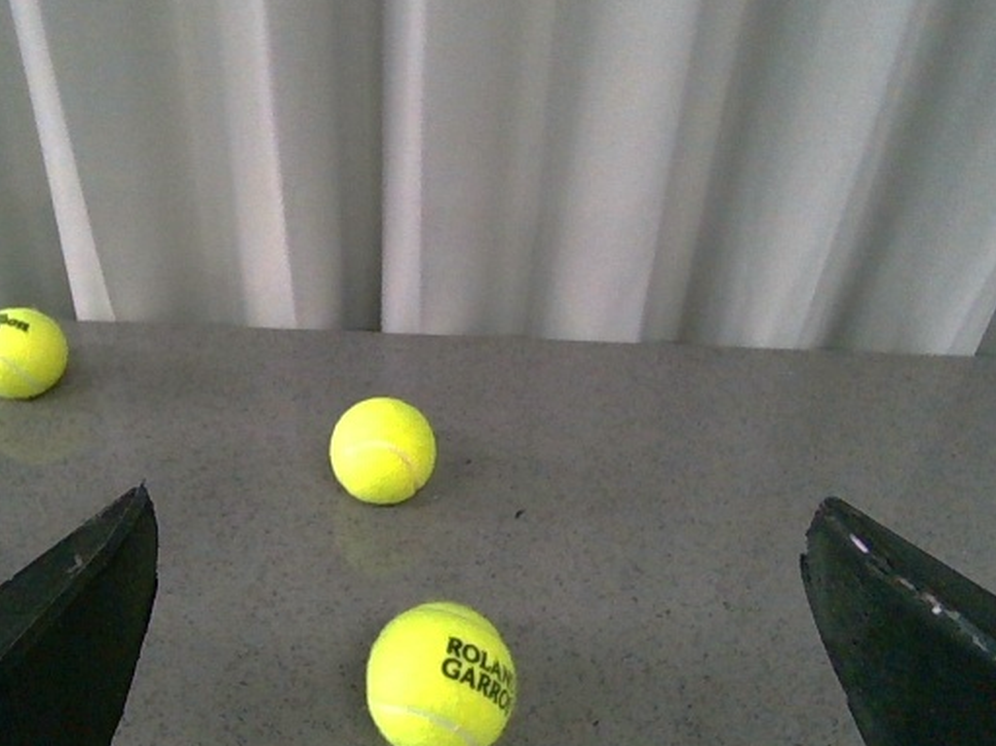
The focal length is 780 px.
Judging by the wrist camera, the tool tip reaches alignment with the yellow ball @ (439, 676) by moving down.
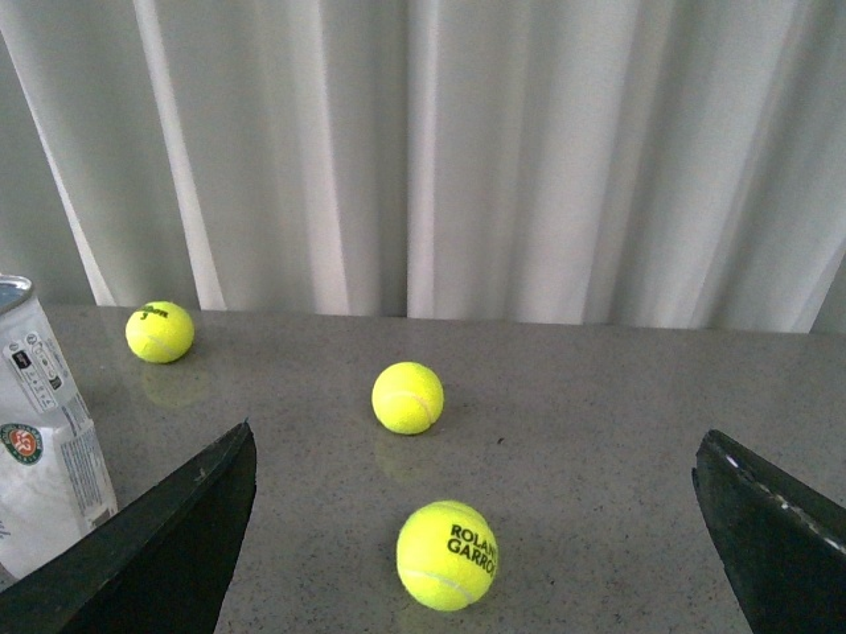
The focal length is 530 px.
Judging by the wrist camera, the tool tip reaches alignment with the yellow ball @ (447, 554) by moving down.
